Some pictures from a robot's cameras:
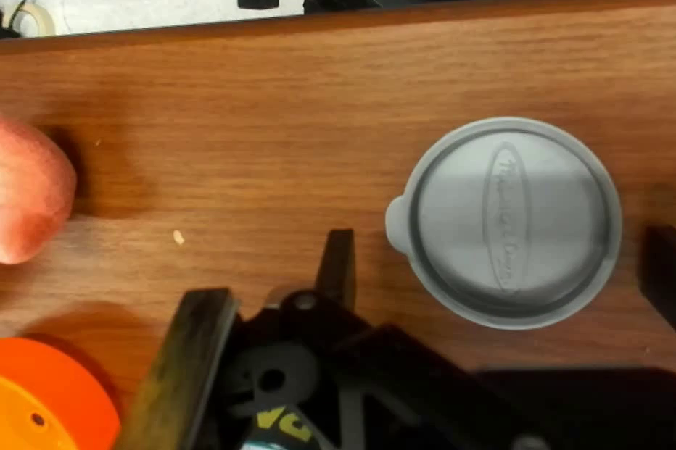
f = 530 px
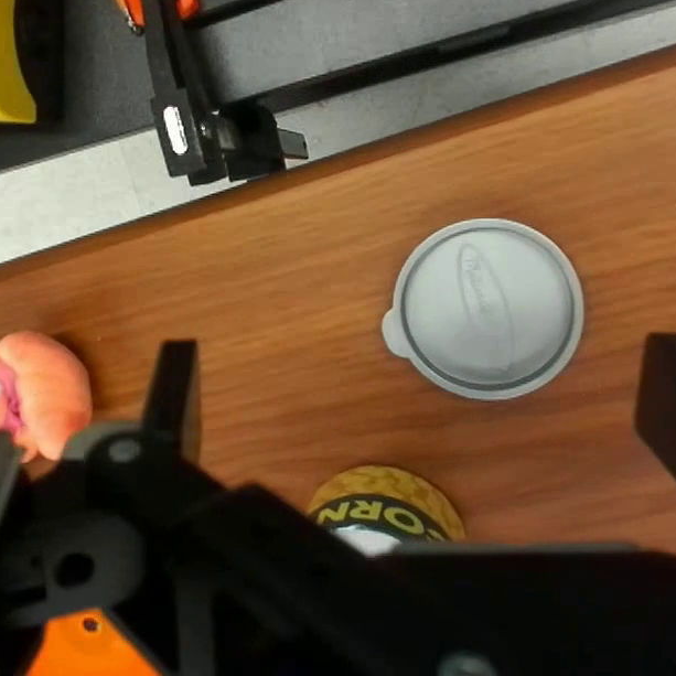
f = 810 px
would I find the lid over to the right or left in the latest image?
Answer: right
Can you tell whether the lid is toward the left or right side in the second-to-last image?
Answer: right
